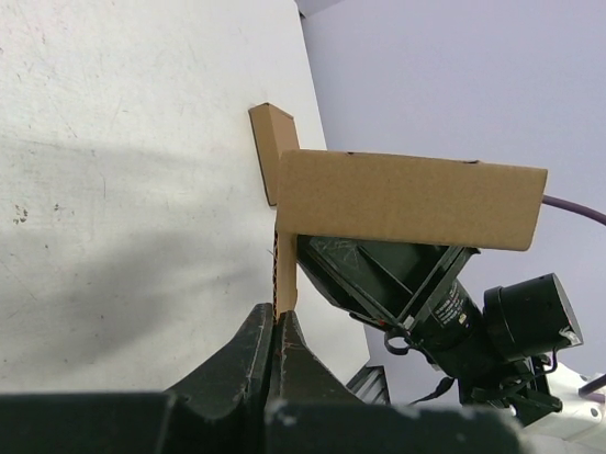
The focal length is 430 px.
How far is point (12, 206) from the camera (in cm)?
25.4
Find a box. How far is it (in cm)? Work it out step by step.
Position in the image: (344, 194)
Edges: (277, 216), (544, 188)
Size in the image = √((544 − 277)² + (216 − 188)²) = 268 px
Actual size ≈ 7.8 cm
Distance = focal length × actual size / size in the image = 430 × 7.8 / 268 = 12.5 cm
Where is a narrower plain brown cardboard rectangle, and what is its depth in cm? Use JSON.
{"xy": [273, 125], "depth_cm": 54.9}
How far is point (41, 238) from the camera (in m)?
0.267
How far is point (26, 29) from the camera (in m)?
0.284
